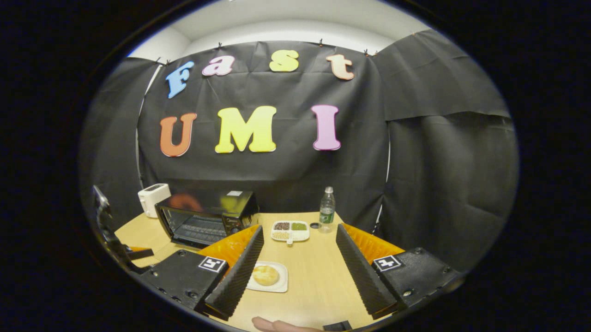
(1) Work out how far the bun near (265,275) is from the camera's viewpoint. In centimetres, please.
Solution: 27.7 centimetres
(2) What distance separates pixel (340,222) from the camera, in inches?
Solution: 24.5 inches
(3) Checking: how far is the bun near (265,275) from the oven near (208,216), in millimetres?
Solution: 240 millimetres
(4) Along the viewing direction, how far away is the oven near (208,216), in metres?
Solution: 0.343 metres
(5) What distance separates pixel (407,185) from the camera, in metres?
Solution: 0.638 metres
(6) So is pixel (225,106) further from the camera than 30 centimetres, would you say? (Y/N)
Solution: Y
